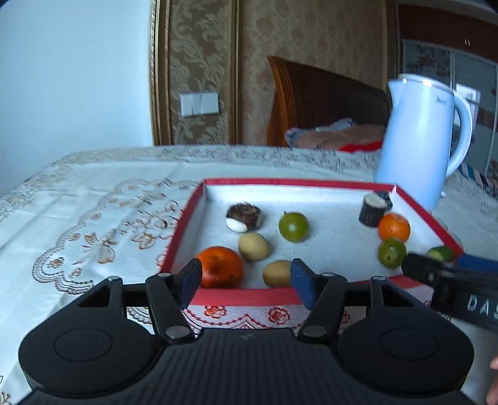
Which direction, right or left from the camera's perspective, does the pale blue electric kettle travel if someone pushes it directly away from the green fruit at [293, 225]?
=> right
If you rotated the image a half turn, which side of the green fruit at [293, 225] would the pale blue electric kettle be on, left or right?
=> left
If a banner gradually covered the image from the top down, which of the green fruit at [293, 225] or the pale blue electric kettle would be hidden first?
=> the pale blue electric kettle
